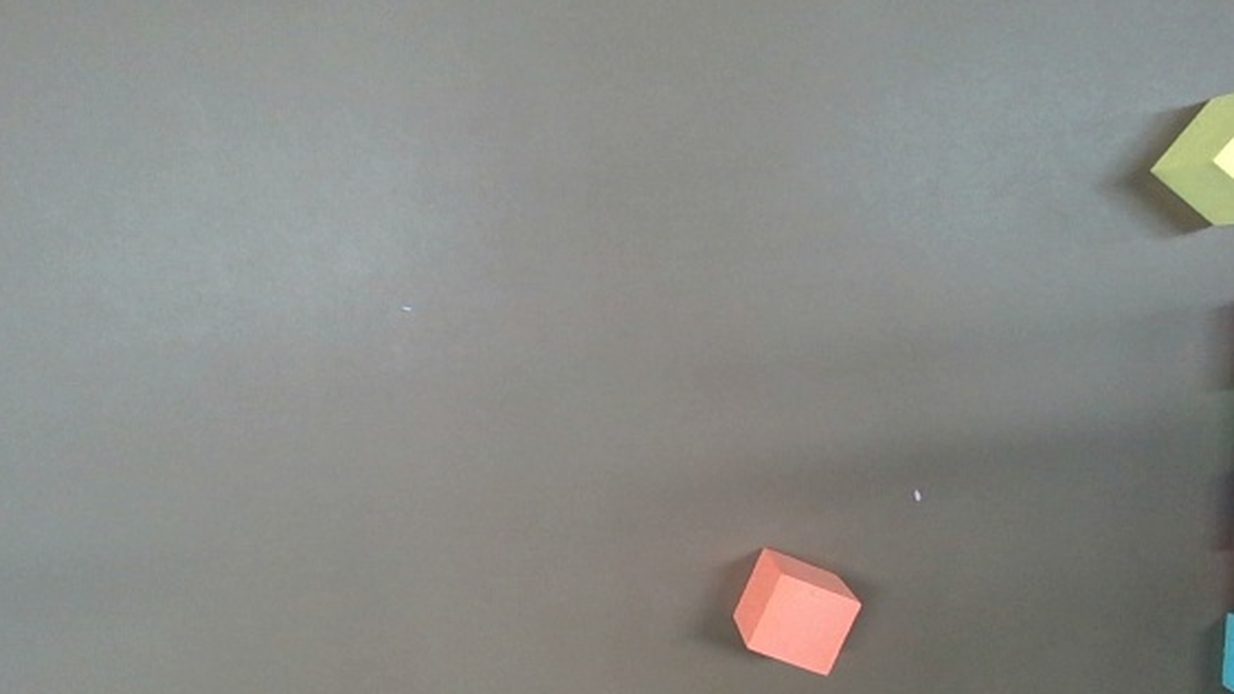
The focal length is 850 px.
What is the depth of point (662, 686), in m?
0.666
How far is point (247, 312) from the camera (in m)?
0.608
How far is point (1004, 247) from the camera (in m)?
0.602
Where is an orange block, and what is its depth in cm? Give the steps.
Location: (798, 613)
Edges: (741, 591), (848, 635)
Span in pixels = √((848 - 741)² + (635 - 591)²) = 116 px
Physical span ≈ 8.2 cm
Depth = focal length · physical span / span in pixels = 850 · 8.2 / 116 = 60.1 cm
